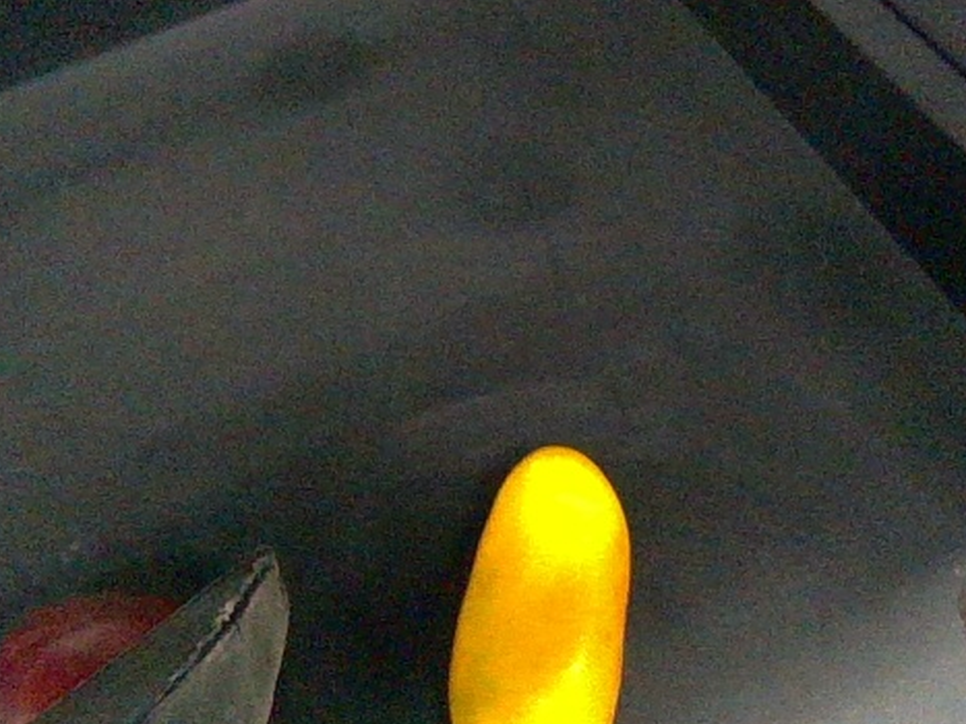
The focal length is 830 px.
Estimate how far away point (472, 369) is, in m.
0.369
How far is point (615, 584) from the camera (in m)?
0.277
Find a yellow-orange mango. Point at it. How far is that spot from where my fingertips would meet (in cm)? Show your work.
Where the fingertips would meet: pixel (603, 569), depth ≈ 10.0 cm
Yellow-orange mango: pixel (538, 634), depth ≈ 25.6 cm
Forward = object depth - fingertip depth = 25.6 - 10.0 = 15.6 cm
Right of the fingertips ≈ -0.8 cm
Down from the fingertips ≈ 5.5 cm
Distance = √(forward² + right² + down²) = √(15.6² + (-0.8)² + 5.5²) = 16.6 cm
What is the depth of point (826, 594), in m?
0.311
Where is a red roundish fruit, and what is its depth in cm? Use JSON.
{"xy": [65, 654], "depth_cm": 26.1}
